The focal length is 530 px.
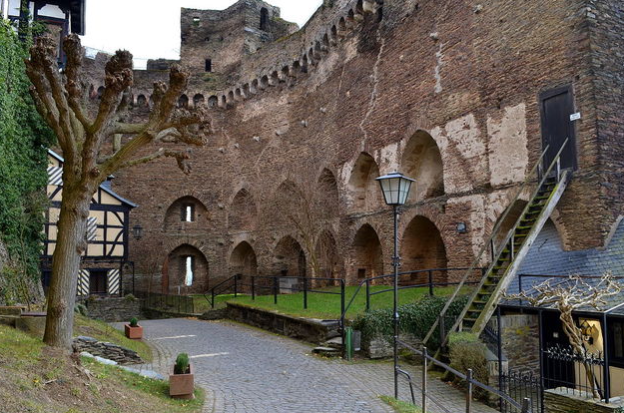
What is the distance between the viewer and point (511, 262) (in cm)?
1069

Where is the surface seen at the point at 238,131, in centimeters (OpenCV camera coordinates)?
(-384, -392, 2785)

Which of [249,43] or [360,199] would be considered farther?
[249,43]

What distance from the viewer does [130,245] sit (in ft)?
89.3

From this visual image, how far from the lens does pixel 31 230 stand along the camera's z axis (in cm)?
1449

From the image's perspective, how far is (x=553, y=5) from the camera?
40.6 ft

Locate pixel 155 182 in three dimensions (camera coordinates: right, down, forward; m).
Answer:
(-8.19, -1.28, 28.11)

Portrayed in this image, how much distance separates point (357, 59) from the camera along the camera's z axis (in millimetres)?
20247

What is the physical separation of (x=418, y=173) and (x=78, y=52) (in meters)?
12.2

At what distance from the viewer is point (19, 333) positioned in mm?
7931

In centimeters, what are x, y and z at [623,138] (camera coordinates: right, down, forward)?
(684, -150, 1161)

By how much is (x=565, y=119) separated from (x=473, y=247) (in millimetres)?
4147

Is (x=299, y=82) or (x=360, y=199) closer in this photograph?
(x=360, y=199)

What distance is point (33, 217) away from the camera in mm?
14448

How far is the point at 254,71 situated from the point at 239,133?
324 cm

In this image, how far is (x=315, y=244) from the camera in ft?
73.2

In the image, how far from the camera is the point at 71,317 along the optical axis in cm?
750

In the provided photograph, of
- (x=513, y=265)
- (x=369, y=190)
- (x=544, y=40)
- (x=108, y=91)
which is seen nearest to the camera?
(x=108, y=91)

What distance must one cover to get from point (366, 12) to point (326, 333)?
42.7 ft

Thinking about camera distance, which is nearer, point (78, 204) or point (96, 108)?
point (78, 204)

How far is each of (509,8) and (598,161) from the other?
4.85 metres

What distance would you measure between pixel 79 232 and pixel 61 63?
37.2ft

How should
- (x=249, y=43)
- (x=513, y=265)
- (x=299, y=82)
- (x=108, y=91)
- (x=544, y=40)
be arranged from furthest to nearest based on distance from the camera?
(x=249, y=43)
(x=299, y=82)
(x=544, y=40)
(x=513, y=265)
(x=108, y=91)
